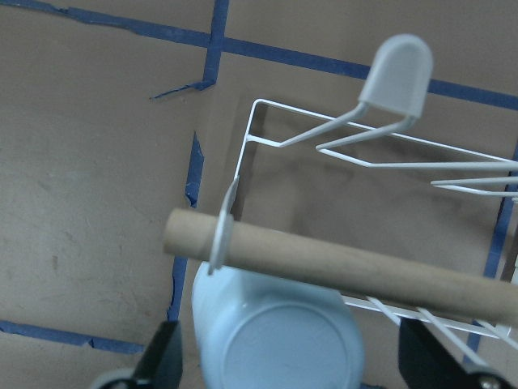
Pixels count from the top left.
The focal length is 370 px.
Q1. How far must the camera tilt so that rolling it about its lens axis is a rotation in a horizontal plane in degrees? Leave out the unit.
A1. 7

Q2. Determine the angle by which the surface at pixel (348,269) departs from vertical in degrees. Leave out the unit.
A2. 77

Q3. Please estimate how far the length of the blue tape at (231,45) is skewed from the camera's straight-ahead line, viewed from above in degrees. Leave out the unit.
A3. 78

